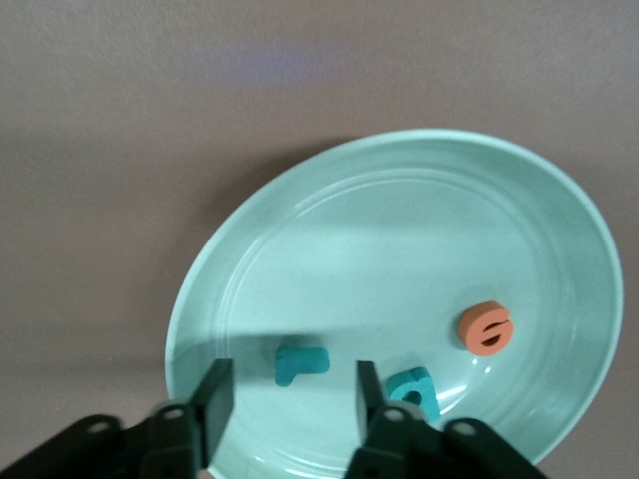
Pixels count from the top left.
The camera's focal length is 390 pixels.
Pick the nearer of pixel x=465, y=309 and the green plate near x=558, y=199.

The green plate near x=558, y=199

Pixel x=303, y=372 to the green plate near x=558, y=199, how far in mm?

131mm

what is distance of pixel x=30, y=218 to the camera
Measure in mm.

153mm

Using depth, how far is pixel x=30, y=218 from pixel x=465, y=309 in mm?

194mm

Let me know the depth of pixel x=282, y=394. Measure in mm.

190mm

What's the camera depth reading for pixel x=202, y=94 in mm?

145mm

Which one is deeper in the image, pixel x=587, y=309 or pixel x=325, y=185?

Pixel x=587, y=309

